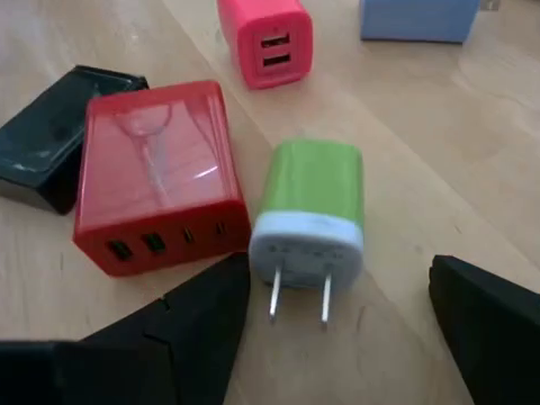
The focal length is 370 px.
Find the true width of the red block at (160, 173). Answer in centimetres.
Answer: 4.2 cm
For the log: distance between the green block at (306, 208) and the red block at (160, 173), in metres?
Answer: 0.042 m
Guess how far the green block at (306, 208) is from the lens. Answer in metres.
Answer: 0.087 m
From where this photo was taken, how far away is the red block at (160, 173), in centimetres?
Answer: 9.8 cm
